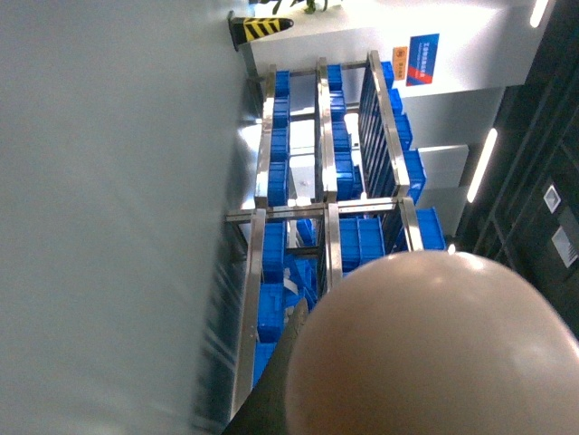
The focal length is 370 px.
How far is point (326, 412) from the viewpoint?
7.9cm

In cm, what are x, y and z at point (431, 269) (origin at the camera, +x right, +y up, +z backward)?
(3.2, -1.1, -8.7)

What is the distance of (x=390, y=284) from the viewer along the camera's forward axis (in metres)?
0.087

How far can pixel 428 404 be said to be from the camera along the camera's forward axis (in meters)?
0.072

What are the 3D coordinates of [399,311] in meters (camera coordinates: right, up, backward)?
(0.023, -0.020, -0.082)

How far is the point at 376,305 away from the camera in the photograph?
0.085 metres

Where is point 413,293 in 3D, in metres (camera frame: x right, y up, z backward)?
(0.027, -0.016, -0.084)

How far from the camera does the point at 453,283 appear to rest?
0.270ft

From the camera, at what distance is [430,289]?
0.272ft

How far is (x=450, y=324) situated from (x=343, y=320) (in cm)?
2.4

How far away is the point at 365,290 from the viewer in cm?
8.9

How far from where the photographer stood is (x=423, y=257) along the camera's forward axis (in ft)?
0.300

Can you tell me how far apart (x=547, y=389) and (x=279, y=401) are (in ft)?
0.191

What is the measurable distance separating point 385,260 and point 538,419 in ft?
0.147

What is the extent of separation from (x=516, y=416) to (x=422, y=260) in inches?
1.46

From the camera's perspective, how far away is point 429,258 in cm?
9.0

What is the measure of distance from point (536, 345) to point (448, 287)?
0.79 inches
